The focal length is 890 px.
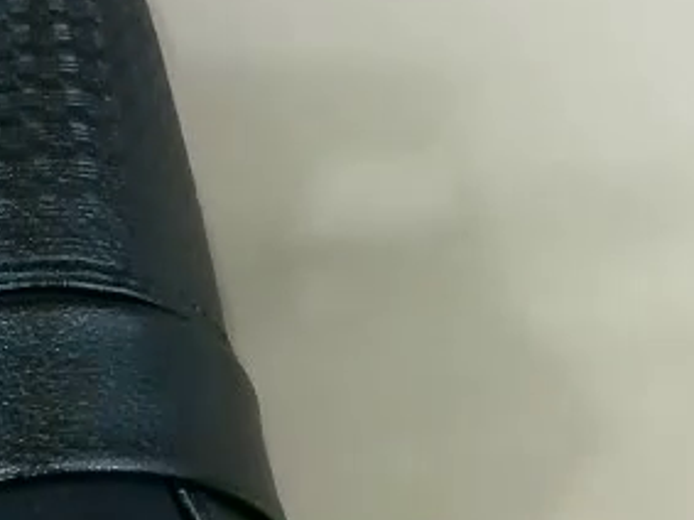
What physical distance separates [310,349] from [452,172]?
0.155 feet

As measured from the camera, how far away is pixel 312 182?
0.179 metres

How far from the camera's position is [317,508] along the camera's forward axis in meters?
0.186

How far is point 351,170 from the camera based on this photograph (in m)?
0.180

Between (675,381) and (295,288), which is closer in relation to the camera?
(295,288)

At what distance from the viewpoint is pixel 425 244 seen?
0.185 metres

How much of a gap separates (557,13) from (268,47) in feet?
0.207

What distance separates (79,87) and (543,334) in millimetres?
118

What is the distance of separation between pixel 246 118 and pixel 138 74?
5.3 centimetres

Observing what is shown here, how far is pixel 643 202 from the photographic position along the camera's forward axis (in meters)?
0.194

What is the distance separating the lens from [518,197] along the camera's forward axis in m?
0.188

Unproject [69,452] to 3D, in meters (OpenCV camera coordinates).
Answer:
(-0.030, 0.020, 0.091)

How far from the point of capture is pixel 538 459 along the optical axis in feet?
0.641

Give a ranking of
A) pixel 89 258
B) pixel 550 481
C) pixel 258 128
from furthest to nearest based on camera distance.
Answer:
pixel 550 481, pixel 258 128, pixel 89 258

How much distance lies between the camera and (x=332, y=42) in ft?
0.580

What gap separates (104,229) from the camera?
10.8 cm

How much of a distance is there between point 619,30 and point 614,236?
0.151 feet

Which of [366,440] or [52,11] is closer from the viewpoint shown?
[52,11]

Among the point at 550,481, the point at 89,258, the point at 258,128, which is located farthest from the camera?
the point at 550,481

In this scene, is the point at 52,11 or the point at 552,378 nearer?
the point at 52,11

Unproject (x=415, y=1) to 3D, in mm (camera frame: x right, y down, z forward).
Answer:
(15, -54, 179)

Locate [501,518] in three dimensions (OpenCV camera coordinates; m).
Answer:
(0.036, 0.058, 0.195)

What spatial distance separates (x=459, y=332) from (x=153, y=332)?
0.318 ft
